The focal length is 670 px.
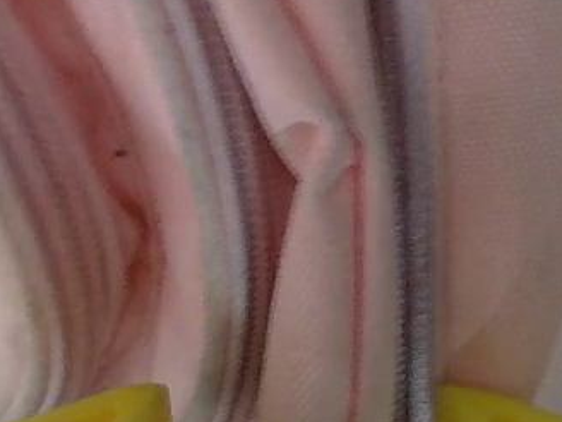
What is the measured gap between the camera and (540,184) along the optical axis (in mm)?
82

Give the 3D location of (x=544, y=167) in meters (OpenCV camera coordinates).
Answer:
(0.033, -0.005, 0.082)

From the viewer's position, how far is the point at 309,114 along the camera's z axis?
77 millimetres

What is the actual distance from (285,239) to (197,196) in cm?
1.3

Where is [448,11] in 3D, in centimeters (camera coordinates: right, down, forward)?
(2.0, -2.3, 7.6)

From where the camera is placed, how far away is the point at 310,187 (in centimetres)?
8.1

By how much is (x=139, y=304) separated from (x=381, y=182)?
4.2 centimetres

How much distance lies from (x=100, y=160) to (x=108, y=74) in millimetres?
13

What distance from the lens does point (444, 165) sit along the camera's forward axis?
0.082 m

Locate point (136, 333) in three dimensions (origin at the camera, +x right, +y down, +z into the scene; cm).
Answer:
(-2.2, 1.8, 10.3)

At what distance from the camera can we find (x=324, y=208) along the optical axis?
0.081 meters

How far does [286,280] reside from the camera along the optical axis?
0.277ft

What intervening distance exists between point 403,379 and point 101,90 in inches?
2.16

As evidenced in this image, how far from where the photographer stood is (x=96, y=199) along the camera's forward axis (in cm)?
9.5

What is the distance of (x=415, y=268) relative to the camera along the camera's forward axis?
0.084 m

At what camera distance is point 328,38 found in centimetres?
7.7

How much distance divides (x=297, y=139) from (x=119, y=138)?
2.6cm
